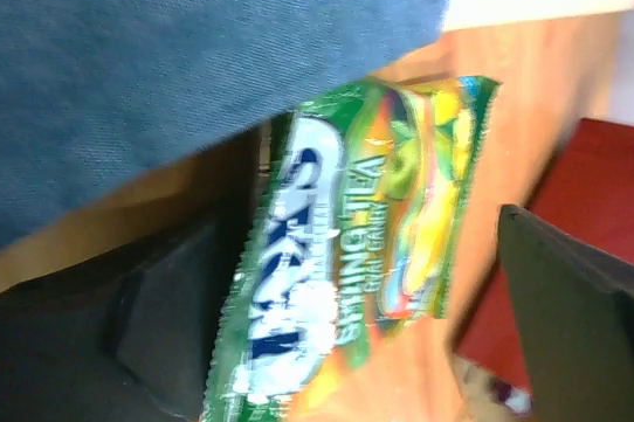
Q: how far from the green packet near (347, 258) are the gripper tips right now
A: 2.0 cm
